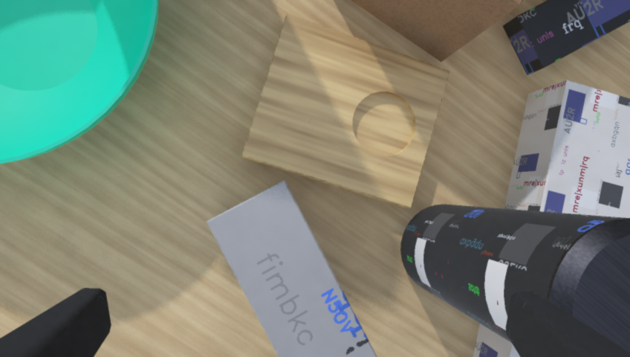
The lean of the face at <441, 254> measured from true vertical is 0°.
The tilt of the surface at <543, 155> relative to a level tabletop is 90°.
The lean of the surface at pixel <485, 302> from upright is 0°.
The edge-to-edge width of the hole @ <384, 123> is 4 centimetres.
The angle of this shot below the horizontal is 83°.
